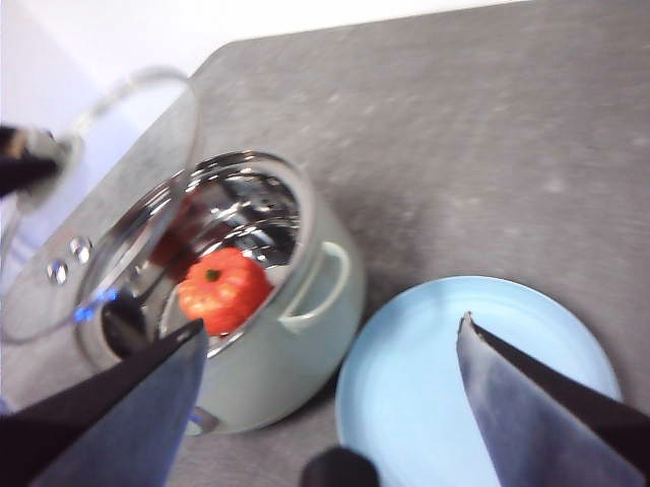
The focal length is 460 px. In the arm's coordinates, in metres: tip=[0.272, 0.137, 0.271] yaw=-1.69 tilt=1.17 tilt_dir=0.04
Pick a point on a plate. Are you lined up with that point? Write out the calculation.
Plate: pixel (406, 396)
Spot straight below the gripper: below the image
Error right in the image ≈ 0.024 m
Error up in the image ≈ -0.035 m (measured parallel to the ground, though from here the point appears above the landing spot)
Image right, in the arm's axes = (cos(yaw), sin(yaw)) = (cos(-1.69), sin(-1.69)) = (-0.119, -0.993)
Image up, in the arm's axes = (-sin(yaw), cos(yaw)) = (0.993, -0.119)
Move = error right × image right + error up × image up = 0.024 × (-0.119, -0.993) + (-0.035) × (0.993, -0.119) = (-0.038, -0.020) m
Target = tip + move = (0.272, 0.137) + (-0.038, -0.020) = (0.234, 0.117) m
Distance to move = √((-0.038)² + (-0.020)²) = 0.043 m
Lined up (within 0.02 m)? 0.043 ≥ 0.02, so no
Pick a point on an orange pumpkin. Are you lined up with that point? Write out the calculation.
Orange pumpkin: pixel (223, 287)
Spot straight below the gripper: below the image
Error right in the image ≈ -0.151 m
Error up in the image ≈ 0.168 m
Image right, in the arm's axes = (cos(yaw), sin(yaw)) = (cos(-1.69), sin(-1.69)) = (-0.119, -0.993)
Image up, in the arm's axes = (-sin(yaw), cos(yaw)) = (0.993, -0.119)
Move = error right × image right + error up × image up = -0.151 × (-0.119, -0.993) + 0.168 × (0.993, -0.119) = (0.185, 0.130) m
Target = tip + move = (0.272, 0.137) + (0.185, 0.130) = (0.457, 0.267) m
Distance to move = √(0.185² + 0.130²) = 0.226 m
Lined up (within 0.02 m)? 0.226 ≥ 0.02, so no
